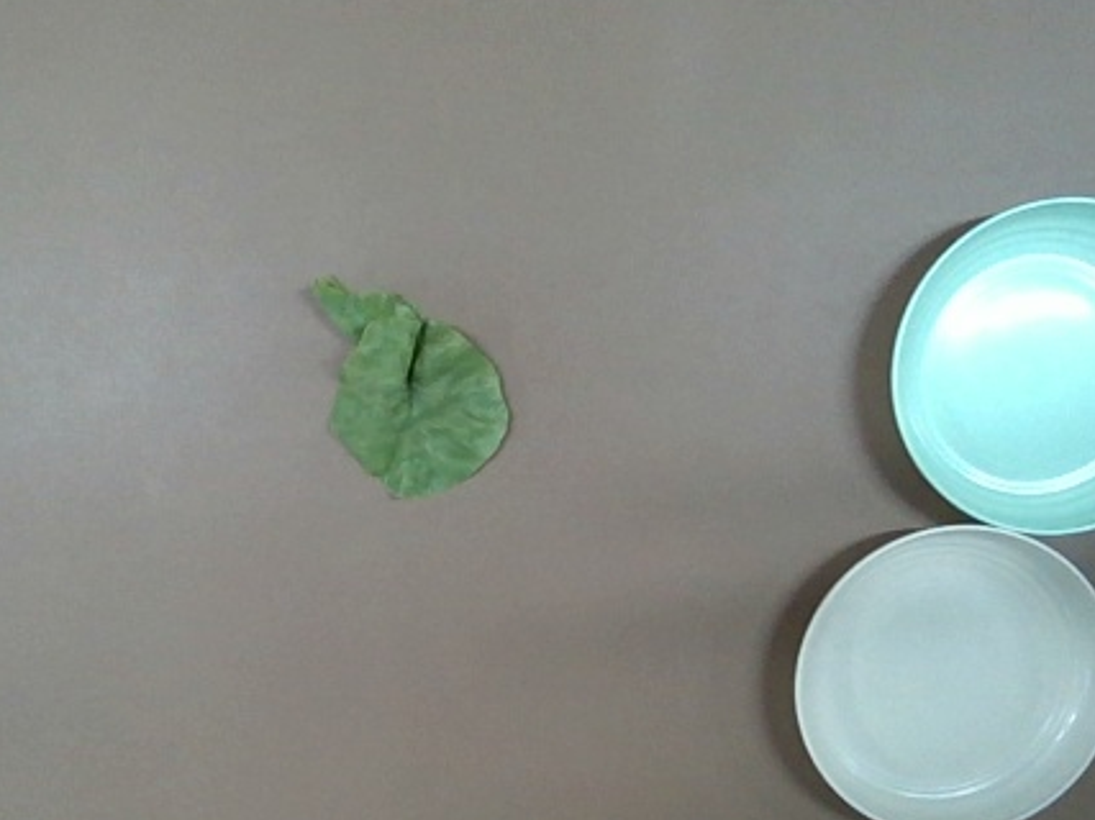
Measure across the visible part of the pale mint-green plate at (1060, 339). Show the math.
True size ≈ 19.9 cm
Edge pixels: (1057, 201), (1057, 534)
Size in pixels = 534 - 201 = 333 px
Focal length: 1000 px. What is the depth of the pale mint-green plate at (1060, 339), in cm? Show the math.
Distance = focal length · true size / size in pixels = 1000 · 19.9 / 333 = 59.8 cm
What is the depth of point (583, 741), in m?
0.639
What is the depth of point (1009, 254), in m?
0.597
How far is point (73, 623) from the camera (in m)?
0.636
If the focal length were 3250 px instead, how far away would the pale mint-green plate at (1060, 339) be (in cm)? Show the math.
Distance = focal length · true size / size in pixels = 3250 · 19.9 / 333 = 194.2 cm
